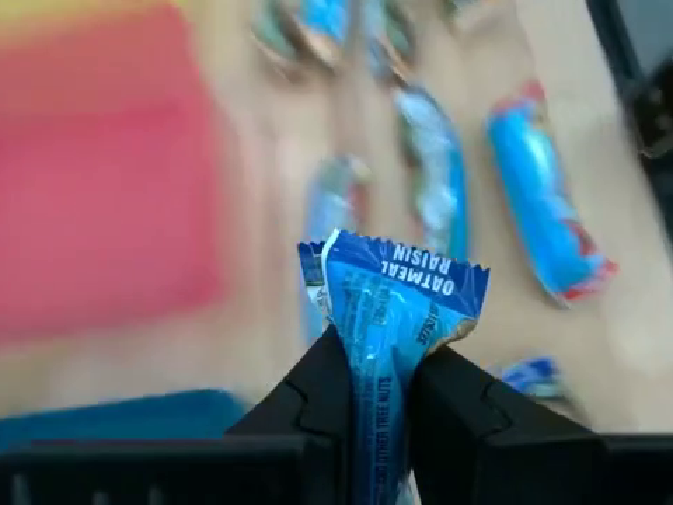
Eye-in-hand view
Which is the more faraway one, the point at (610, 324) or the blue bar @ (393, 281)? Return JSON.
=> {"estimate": "point at (610, 324)"}
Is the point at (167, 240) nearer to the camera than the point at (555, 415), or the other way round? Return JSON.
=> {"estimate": "point at (555, 415)"}
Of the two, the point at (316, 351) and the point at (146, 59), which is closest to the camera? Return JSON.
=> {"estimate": "point at (316, 351)"}
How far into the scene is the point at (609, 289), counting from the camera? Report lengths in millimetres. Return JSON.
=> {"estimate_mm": 262}
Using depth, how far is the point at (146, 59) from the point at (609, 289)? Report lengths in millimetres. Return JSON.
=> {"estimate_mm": 327}
